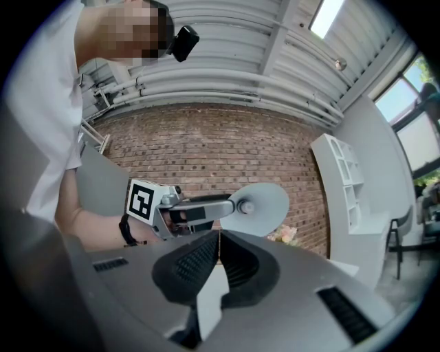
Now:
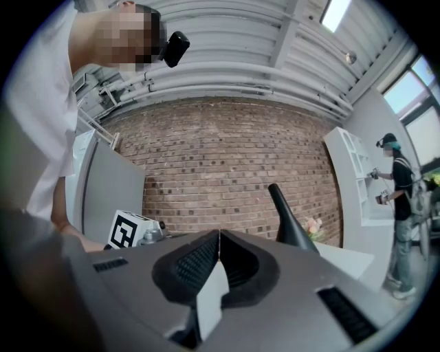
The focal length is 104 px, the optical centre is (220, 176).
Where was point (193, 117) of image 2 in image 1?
[179, 123]
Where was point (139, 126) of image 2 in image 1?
[128, 129]
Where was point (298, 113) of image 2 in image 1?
[285, 120]
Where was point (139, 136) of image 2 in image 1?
[128, 139]
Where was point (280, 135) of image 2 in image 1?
[265, 141]
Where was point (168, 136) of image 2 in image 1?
[154, 140]
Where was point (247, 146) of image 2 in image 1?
[229, 152]
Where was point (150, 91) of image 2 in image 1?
[141, 95]
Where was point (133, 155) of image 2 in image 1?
[120, 157]
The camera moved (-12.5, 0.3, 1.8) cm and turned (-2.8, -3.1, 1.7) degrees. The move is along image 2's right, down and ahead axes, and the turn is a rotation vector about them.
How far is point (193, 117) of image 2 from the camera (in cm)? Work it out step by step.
In image 1: (179, 123)
Lens distortion: too large to triangulate
Depth ≈ 103.6 cm
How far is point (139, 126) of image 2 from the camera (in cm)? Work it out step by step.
In image 1: (128, 129)
Lens distortion: too large to triangulate
Depth ≈ 100.3 cm
